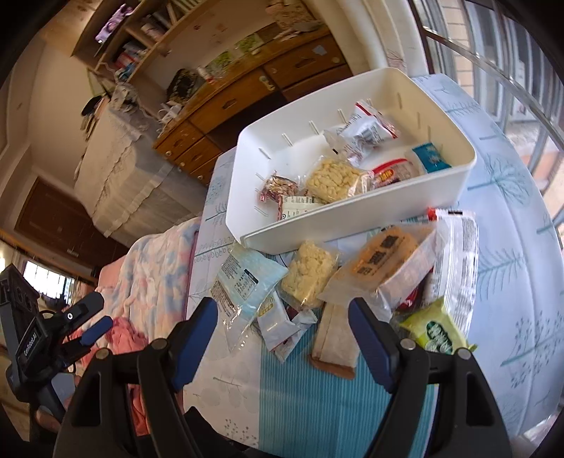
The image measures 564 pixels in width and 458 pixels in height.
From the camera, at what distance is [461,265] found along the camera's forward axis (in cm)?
15.5

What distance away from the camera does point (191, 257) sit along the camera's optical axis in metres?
0.677

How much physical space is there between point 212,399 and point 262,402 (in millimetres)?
110

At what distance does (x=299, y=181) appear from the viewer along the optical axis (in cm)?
35.4

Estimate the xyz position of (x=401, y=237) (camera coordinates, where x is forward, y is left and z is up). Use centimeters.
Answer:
(18.1, -11.2, 0.4)

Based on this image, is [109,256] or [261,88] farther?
[109,256]

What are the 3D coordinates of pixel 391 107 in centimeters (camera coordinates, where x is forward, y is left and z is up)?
(30.3, -20.1, 24.9)

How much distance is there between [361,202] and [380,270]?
68 millimetres

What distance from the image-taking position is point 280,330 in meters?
0.249

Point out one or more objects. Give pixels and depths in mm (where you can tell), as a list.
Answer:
- small reddish sweet wrapper (279, 187): 335 mm
- flat brown-edged wafer pack (335, 342): 215 mm
- small white sachet (279, 321): 253 mm
- green packet (437, 331): 138 mm
- white label pack (300, 204): 306 mm
- long white-and-clear bag (455, 254)

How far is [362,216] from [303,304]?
12.2 cm

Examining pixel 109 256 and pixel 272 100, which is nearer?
pixel 272 100

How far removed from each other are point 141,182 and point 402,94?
153.1 cm

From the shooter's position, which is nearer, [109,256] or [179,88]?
[179,88]

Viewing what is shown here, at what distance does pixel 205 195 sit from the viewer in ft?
5.061

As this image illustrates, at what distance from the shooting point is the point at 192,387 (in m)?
0.321

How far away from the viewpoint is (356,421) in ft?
0.585

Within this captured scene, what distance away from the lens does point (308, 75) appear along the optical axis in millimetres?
726
